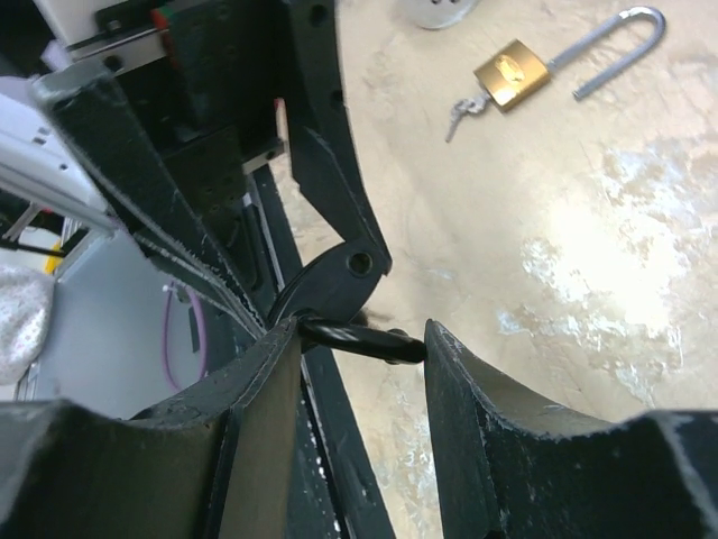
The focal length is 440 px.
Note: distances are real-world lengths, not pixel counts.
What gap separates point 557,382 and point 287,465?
8.32 inches

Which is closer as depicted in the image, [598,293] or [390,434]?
[598,293]

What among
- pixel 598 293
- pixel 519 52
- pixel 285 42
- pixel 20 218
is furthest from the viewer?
pixel 20 218

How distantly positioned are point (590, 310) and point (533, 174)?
0.12 metres

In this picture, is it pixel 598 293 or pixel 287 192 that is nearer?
pixel 598 293

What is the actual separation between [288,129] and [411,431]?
0.23m

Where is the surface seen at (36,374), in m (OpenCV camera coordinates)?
(-0.562, 0.166, 0.739)

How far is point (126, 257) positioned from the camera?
70.5cm

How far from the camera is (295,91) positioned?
7.02 inches

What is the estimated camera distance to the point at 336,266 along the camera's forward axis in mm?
176

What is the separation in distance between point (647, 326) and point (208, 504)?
270 millimetres

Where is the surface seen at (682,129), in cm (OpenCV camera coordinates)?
(20.8, -9.7, 28.8)

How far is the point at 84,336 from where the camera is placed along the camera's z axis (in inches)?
26.99

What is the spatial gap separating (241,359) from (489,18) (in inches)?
18.00

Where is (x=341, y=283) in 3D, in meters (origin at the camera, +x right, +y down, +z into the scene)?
(-0.010, 0.003, 0.176)

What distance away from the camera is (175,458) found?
0.169 ft

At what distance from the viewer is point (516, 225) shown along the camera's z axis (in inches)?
13.07

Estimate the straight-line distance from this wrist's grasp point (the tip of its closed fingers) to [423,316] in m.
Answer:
0.21

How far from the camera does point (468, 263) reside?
34.4 centimetres

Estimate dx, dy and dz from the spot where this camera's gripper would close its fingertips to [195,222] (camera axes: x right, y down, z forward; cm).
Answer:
(-6.1, -3.7, 1.0)

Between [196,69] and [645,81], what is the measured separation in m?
0.31

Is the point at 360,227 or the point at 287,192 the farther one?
the point at 287,192

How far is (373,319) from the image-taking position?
1.240 ft

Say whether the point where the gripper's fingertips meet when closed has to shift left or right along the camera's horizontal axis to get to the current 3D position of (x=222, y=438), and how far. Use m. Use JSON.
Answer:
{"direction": "left", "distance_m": 0.021}

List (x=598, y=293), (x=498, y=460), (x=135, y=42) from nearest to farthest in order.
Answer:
1. (x=498, y=460)
2. (x=135, y=42)
3. (x=598, y=293)

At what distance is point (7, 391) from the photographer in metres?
0.77

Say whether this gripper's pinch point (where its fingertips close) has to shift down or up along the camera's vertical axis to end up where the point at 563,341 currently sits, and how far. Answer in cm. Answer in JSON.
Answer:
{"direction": "down", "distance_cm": 2.4}
